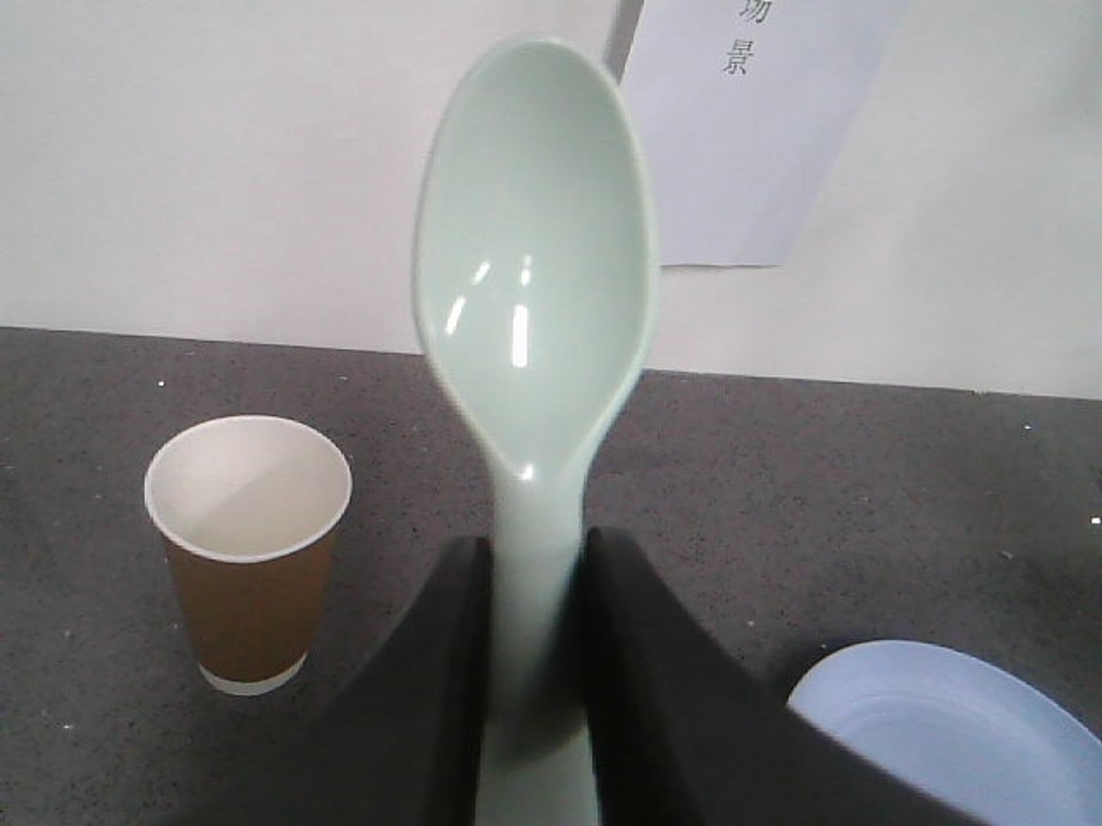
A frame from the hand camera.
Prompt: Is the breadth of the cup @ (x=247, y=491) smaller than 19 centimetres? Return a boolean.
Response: True

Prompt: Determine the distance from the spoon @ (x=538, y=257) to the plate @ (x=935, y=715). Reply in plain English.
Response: The distance of the spoon @ (x=538, y=257) from the plate @ (x=935, y=715) is about 49.3 centimetres.

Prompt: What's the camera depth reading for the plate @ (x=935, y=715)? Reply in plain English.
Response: Relative to the camera, the plate @ (x=935, y=715) sits at a depth of 50.5 centimetres.

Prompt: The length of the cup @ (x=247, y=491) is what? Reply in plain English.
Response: Measured along its longest side, the cup @ (x=247, y=491) is about 13.4 centimetres.

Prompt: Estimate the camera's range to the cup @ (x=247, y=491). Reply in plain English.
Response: The range from the camera to the cup @ (x=247, y=491) is 43.4 centimetres.

